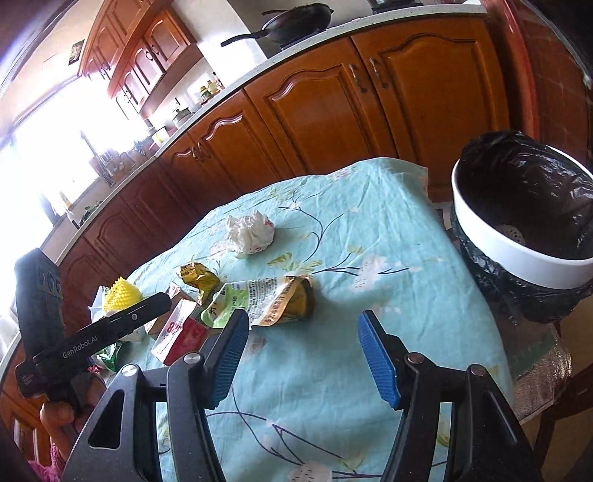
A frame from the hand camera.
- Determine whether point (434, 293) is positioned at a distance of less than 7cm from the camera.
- no
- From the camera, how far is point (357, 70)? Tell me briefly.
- The depth is 52.9cm.
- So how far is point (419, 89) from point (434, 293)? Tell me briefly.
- Estimated: 69.4cm.
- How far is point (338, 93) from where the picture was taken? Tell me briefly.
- About 61.9cm.
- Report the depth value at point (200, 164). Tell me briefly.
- About 112.7cm.
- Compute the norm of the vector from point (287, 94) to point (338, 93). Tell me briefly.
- About 19.0cm.
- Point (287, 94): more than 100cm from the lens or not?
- no
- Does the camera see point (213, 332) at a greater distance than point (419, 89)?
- no
